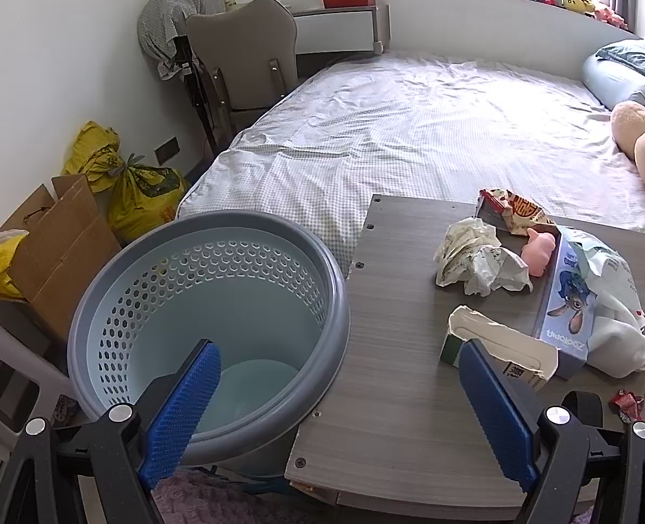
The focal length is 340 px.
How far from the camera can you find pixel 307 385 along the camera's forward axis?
0.207m

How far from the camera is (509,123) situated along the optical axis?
73.0cm

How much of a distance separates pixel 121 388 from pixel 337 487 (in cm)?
23.7

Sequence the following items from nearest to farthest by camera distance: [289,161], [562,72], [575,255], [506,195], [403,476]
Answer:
[403,476], [575,255], [506,195], [289,161], [562,72]

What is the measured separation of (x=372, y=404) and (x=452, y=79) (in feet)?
3.996

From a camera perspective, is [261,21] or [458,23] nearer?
[261,21]

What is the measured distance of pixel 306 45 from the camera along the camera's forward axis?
1236 millimetres

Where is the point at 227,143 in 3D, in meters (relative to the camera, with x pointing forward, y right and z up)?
(1.480, -0.454, 0.563)

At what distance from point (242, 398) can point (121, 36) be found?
1521mm

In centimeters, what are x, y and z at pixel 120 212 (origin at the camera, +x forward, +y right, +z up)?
(116.4, -81.9, 19.7)

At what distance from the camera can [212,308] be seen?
1.379 feet

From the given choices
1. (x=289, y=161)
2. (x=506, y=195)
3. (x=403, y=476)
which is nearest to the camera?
(x=403, y=476)

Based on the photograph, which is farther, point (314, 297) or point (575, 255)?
point (314, 297)

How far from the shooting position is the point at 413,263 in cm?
30.3

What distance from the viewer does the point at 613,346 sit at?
16.8cm

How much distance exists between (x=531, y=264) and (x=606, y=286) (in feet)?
0.259

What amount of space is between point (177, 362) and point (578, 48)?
2043 mm

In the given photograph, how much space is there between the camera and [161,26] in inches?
40.53

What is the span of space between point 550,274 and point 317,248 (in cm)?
21.4

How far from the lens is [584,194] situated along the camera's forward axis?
49.6cm

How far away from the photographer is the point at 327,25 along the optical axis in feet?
3.734

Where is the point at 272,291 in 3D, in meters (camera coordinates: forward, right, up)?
(0.401, -0.060, -0.035)

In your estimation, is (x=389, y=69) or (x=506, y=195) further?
(x=389, y=69)
